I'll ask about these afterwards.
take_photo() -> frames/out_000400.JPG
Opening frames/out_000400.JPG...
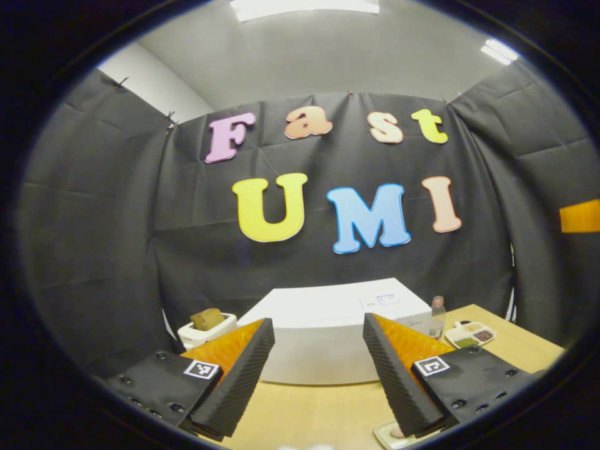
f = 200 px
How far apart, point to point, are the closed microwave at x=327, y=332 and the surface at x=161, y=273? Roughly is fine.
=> Roughly 36 inches.
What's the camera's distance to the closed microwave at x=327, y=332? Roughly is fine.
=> Roughly 14 inches.
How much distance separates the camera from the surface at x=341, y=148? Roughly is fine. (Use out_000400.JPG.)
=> Roughly 38 inches.
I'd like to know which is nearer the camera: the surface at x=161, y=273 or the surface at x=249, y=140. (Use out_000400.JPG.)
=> The surface at x=161, y=273.
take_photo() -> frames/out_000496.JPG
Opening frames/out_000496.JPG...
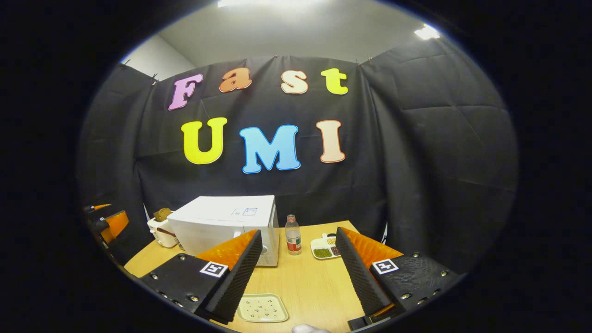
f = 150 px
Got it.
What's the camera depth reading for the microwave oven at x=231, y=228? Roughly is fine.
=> Roughly 15 inches.
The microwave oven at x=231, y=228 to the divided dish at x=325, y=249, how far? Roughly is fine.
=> Roughly 16 inches.
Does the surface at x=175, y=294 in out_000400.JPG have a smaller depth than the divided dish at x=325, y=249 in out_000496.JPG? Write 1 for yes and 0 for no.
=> 0
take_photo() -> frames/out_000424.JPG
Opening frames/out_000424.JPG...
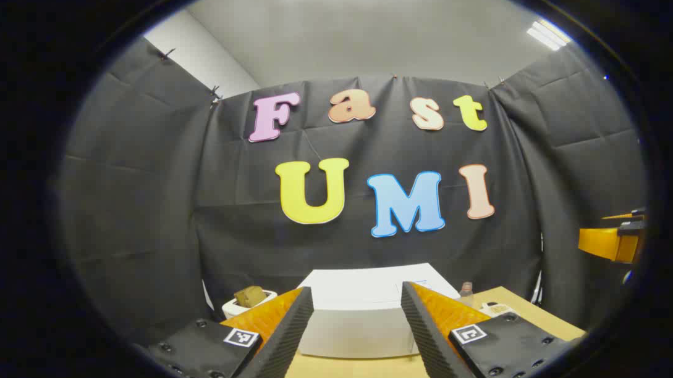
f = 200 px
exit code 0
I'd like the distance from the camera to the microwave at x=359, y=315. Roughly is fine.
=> Roughly 14 inches.
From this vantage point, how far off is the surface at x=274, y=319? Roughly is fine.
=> Roughly 4 inches.
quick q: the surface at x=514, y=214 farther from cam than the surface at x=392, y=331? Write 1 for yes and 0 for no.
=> 1
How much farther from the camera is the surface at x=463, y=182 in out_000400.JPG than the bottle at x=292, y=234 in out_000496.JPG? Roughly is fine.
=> 13 inches.
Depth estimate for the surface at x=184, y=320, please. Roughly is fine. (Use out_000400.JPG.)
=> Roughly 32 inches.
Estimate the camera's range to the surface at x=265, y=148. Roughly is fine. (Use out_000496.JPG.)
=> Roughly 33 inches.
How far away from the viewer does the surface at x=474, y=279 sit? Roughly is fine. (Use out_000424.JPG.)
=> Roughly 29 inches.
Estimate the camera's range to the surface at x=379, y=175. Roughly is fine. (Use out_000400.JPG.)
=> Roughly 36 inches.
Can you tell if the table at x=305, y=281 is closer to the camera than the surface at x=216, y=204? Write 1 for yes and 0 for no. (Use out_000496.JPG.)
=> 1
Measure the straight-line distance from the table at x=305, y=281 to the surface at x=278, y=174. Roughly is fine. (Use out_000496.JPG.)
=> Roughly 26 inches.
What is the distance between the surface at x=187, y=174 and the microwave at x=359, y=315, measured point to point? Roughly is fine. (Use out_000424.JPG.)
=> Roughly 42 inches.
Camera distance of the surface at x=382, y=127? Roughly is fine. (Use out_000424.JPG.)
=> Roughly 40 inches.
